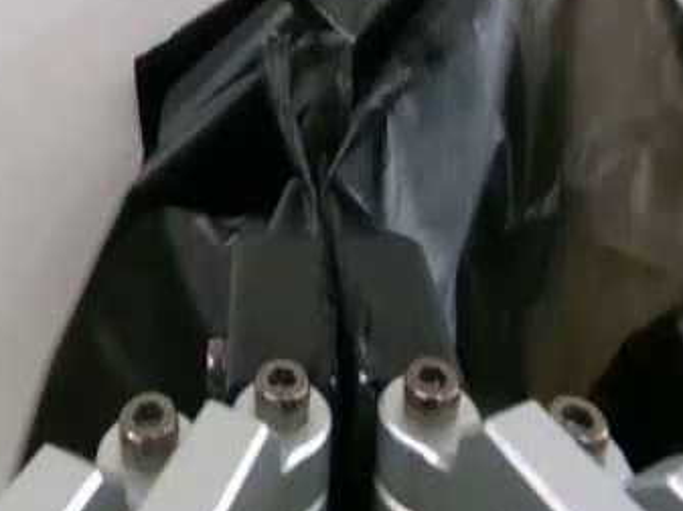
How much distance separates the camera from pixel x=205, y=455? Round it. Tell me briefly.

About 8 cm.

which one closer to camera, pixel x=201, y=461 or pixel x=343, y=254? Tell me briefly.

Pixel x=201, y=461 sits closer.

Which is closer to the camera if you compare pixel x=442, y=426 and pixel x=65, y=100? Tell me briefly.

I'd say pixel x=442, y=426.

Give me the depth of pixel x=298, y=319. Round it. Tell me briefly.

10 cm from the camera.

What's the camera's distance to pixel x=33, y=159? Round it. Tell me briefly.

It's about 34 cm away.

